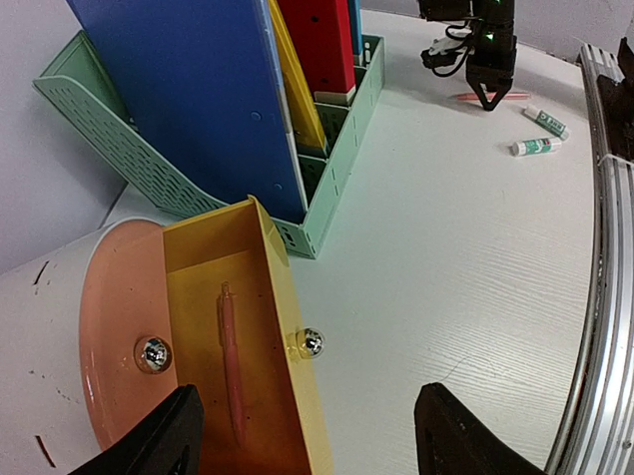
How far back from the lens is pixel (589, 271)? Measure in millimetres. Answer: 344 mm
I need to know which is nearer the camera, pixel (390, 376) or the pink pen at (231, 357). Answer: the pink pen at (231, 357)
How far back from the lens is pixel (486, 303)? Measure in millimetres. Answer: 356 mm
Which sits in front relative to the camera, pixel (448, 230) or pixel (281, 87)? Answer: pixel (281, 87)
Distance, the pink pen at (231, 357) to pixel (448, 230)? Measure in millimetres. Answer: 289 mm
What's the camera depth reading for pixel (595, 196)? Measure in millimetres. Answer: 381 mm
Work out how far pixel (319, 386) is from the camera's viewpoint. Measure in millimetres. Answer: 348 mm
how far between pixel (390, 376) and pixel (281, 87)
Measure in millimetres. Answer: 302 mm
